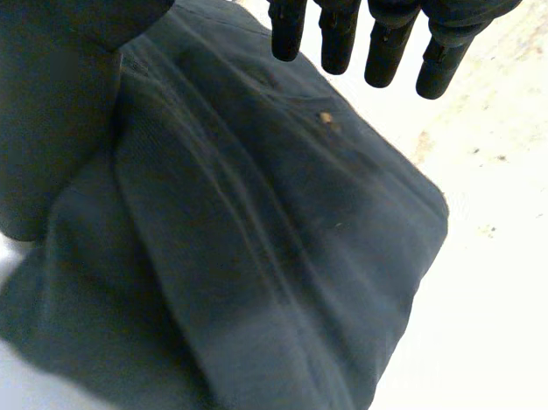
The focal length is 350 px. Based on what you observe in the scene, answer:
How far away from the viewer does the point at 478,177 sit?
1.910ft

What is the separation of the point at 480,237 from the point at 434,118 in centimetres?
22.2

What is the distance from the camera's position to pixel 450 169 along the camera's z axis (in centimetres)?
60.5

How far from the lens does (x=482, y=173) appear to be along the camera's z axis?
0.578 meters

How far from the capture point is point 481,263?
578 millimetres

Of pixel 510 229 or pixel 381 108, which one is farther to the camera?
pixel 381 108

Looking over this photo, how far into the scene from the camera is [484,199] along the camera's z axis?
1.894 feet

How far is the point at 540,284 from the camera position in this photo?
1.760ft

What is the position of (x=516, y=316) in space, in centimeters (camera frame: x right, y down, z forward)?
(38.9, 17.8, 55.1)

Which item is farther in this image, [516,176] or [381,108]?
[381,108]

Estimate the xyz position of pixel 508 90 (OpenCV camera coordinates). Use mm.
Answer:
(383, -188, 561)

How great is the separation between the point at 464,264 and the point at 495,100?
27.9 cm

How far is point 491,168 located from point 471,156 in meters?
0.036

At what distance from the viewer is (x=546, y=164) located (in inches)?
21.03

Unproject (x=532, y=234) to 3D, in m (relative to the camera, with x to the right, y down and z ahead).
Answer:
(0.407, 0.047, 0.542)

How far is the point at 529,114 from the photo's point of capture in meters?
0.546

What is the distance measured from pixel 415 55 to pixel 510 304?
1.519ft

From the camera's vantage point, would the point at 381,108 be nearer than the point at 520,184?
No

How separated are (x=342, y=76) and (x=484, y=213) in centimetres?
37.6

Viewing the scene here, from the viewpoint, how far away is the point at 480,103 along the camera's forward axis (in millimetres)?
582

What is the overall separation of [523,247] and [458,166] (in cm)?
16.4
